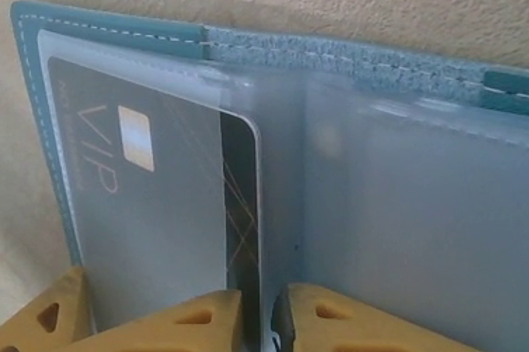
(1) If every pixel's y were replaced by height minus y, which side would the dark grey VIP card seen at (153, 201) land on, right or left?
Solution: left
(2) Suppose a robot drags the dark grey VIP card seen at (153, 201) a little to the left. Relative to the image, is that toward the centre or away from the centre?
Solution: away from the centre
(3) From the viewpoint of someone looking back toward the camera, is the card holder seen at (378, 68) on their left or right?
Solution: left
